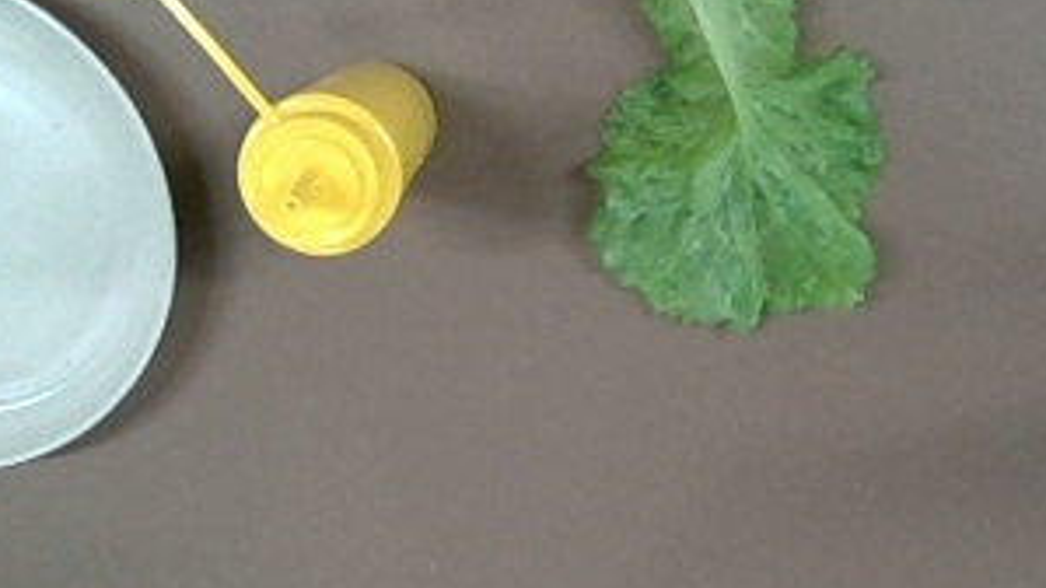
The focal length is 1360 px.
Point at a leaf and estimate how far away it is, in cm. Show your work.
Position in the image: (743, 159)
Endpoints: (618, 101), (883, 147)
Size in the image = √((883 − 618)² + (147 − 101)²) = 269 px
Actual size ≈ 10.4 cm
Distance from the camera = focal length × actual size ÷ size in the image = 1360 × 10.4 ÷ 269 = 52.6 cm
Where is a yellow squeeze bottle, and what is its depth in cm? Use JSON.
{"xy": [330, 152], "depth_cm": 38.2}
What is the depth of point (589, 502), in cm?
57.1
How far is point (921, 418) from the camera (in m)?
0.562
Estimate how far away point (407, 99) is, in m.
0.477
